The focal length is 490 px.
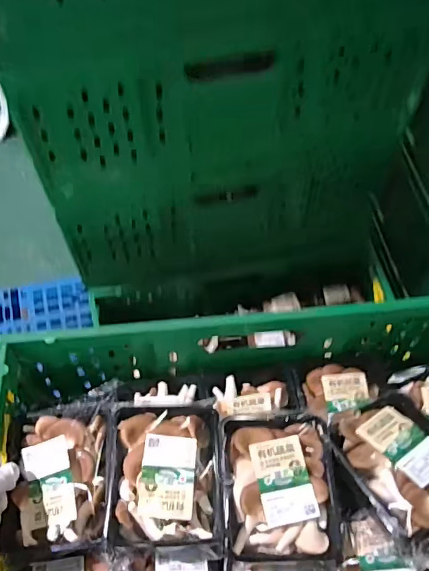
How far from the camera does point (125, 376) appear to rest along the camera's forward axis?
631 mm

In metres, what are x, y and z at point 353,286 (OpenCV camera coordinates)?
(0.303, 0.022, 1.094)

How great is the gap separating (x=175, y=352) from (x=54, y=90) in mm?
367

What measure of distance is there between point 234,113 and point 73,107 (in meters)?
0.233

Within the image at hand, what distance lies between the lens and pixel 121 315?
105.6 centimetres

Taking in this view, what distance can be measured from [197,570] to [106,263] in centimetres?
63.2

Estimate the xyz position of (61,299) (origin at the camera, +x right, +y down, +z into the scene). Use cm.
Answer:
(-46.1, 6.9, 150.3)

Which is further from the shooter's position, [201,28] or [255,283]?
[255,283]

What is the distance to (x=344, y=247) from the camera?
3.492 feet

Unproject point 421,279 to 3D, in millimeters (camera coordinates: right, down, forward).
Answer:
(454, 8, 1105)

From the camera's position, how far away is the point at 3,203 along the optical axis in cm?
191.2

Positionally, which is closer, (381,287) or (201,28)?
(201,28)

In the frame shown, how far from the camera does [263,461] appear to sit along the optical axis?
1.594 ft

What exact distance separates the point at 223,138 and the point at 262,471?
21.20 inches

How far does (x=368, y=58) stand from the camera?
2.573 feet

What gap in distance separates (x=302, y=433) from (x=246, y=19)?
528 mm

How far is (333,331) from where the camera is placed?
2.072 feet

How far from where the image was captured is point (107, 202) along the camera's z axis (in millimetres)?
853

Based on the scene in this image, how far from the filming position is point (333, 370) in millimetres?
627

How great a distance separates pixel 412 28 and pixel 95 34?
416 millimetres
